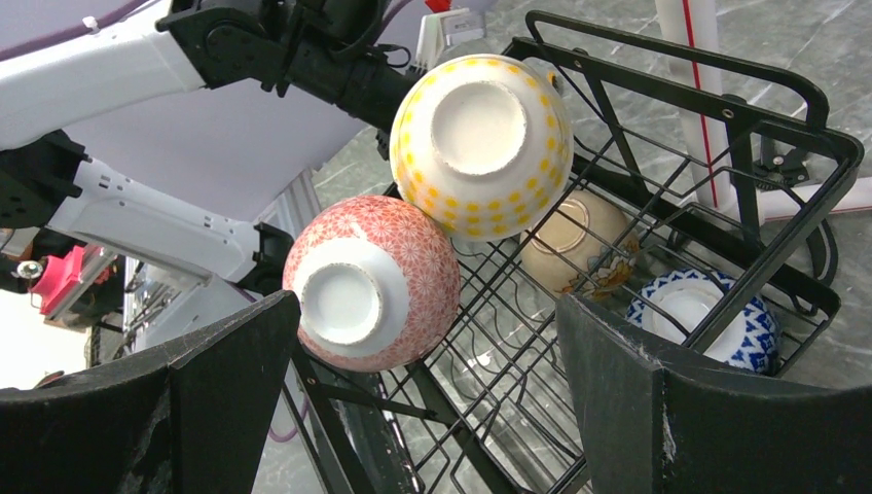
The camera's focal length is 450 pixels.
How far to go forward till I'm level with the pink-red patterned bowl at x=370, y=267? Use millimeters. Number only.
65
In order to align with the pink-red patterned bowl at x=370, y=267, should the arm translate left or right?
left
